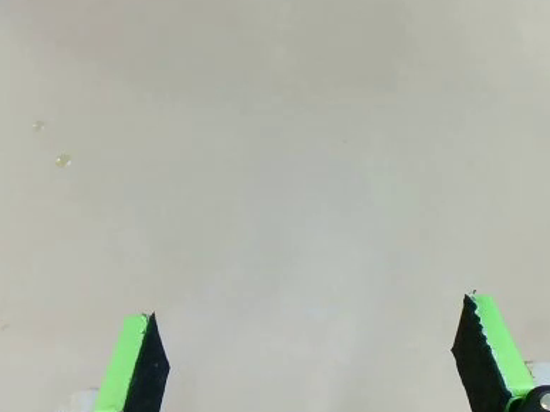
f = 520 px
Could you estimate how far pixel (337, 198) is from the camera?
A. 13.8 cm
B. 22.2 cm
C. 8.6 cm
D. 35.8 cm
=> D
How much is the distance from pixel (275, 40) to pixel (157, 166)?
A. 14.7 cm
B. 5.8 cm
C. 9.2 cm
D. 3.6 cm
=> A
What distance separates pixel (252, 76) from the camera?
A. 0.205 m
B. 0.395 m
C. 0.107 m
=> B
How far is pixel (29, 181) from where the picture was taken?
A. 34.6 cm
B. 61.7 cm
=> A
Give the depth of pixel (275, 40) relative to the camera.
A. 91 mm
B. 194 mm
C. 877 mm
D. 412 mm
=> D
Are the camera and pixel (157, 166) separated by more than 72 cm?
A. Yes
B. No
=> B
